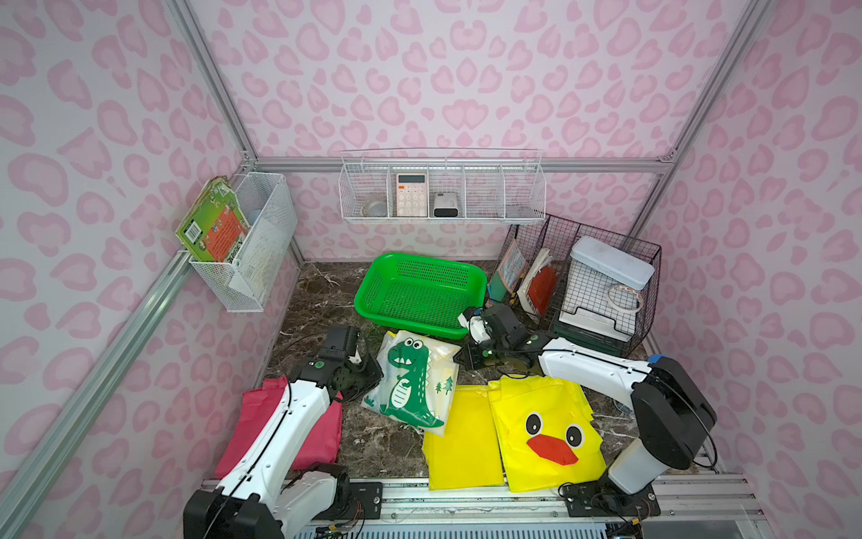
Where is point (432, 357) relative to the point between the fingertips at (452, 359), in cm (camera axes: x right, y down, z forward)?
-5.1, -0.8, -1.3
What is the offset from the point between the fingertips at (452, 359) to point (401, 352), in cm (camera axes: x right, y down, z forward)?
-13.0, -1.6, 0.5
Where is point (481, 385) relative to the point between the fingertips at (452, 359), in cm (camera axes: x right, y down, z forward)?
8.1, 8.5, 6.7
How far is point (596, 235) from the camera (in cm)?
98.3
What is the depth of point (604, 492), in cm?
65.6
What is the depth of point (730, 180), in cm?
80.9
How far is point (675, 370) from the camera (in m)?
0.476
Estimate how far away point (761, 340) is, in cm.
74.1
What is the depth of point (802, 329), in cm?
65.4
